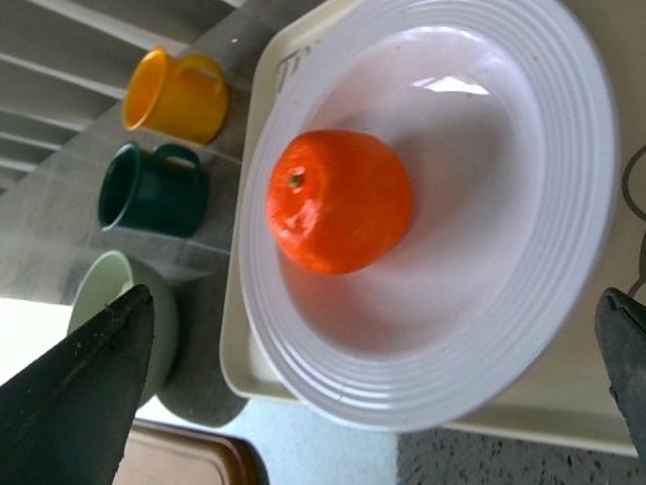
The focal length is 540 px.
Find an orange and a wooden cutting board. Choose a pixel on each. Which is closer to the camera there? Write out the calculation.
Orange: pixel (338, 202), depth ~ 24.2 cm
Wooden cutting board: pixel (168, 464), depth ~ 37.1 cm
Comparison: 24.2 < 37.1
Closer: orange
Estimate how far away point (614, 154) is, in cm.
17.8
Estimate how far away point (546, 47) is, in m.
0.21
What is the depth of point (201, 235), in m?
0.45
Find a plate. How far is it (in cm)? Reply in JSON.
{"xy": [463, 66], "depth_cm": 26.5}
